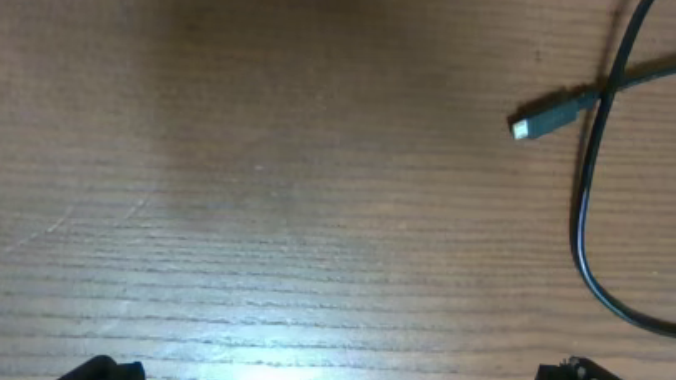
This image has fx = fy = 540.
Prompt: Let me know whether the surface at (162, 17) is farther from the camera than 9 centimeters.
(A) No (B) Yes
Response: (B) Yes

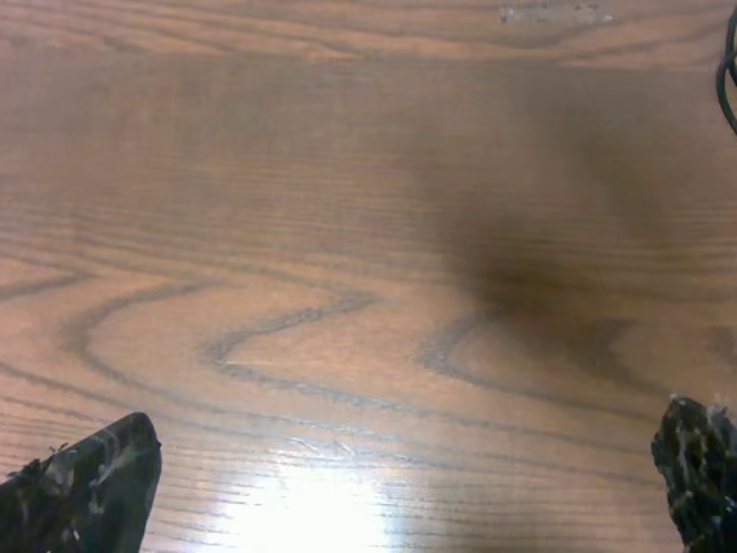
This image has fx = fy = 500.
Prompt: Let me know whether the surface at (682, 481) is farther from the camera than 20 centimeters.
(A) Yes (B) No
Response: (B) No

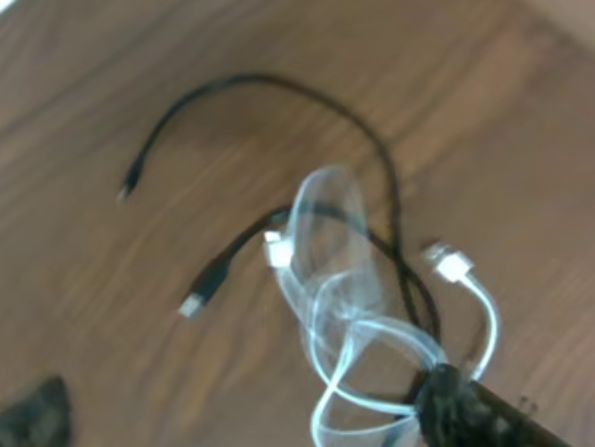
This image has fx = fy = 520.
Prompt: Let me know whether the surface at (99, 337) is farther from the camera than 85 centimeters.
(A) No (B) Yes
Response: (A) No

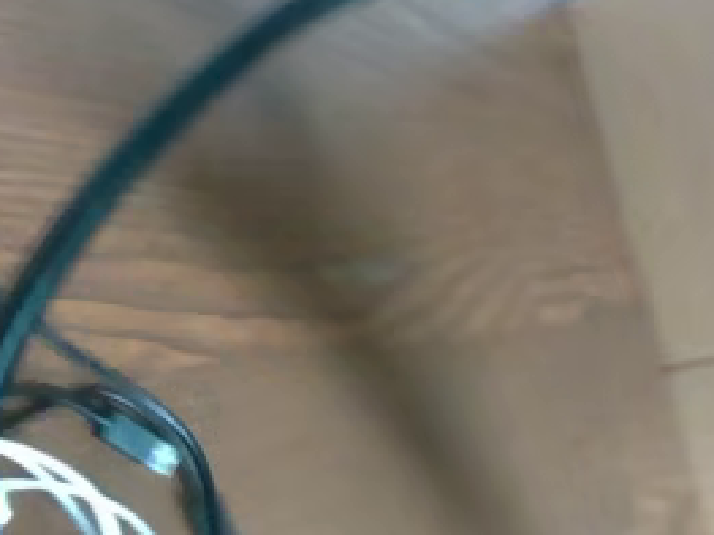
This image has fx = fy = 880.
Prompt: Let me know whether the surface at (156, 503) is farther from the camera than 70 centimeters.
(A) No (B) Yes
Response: (A) No

